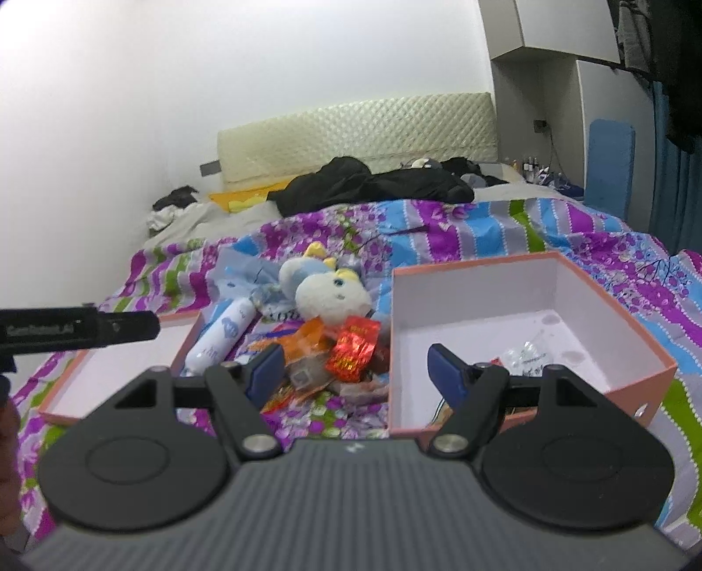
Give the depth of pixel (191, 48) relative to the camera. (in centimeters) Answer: 172.2 centimeters
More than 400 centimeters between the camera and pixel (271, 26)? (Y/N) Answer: N
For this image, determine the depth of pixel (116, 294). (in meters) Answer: 0.936 meters
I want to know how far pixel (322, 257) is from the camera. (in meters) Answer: 0.661 meters
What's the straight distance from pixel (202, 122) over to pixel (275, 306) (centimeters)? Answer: 194.0 centimeters
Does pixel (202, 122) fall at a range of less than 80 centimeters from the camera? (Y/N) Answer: N
